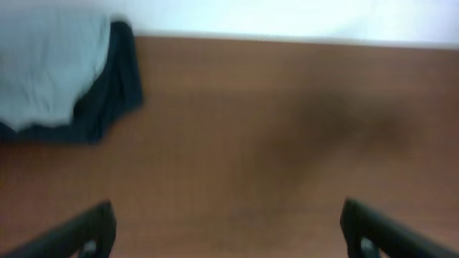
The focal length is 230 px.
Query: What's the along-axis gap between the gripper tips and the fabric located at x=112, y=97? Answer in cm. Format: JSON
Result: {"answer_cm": 30.1}
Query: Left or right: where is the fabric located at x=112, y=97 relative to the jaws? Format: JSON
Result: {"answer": "left"}
